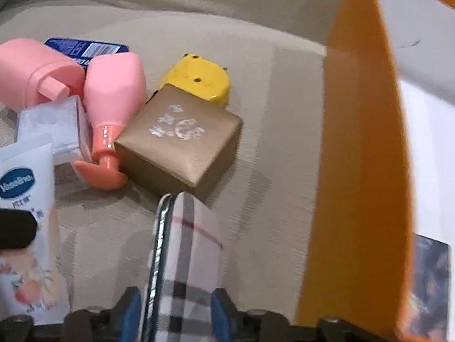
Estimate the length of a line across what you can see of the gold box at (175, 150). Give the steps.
Real span ≈ 6.3 cm
Edges: (152, 192), (204, 100)
Span in the image = sqrt((204 - 152)^2 + (192 - 100)^2) = 106 px
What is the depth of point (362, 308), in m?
0.110
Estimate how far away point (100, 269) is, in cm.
19.4
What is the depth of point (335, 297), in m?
0.138
